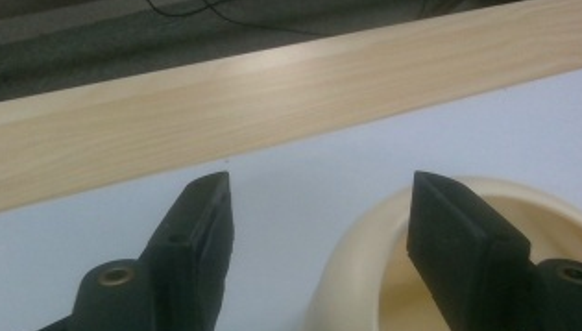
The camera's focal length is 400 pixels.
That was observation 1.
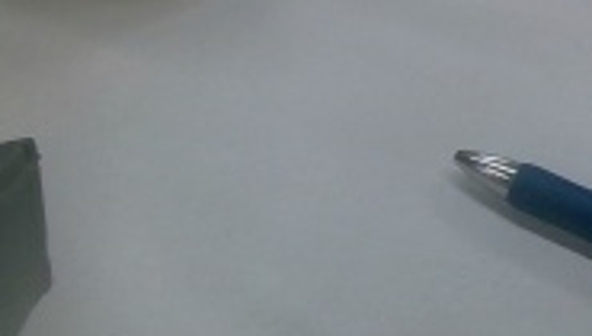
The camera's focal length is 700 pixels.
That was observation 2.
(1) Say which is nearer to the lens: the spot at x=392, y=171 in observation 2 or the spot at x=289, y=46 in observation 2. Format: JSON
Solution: {"result": "spot at x=392, y=171 in observation 2"}
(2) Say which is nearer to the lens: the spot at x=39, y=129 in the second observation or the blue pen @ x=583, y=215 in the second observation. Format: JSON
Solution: {"result": "blue pen @ x=583, y=215 in the second observation"}
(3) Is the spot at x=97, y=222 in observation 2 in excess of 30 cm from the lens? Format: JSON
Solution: {"result": false}
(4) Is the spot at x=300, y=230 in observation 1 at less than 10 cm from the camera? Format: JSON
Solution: {"result": false}
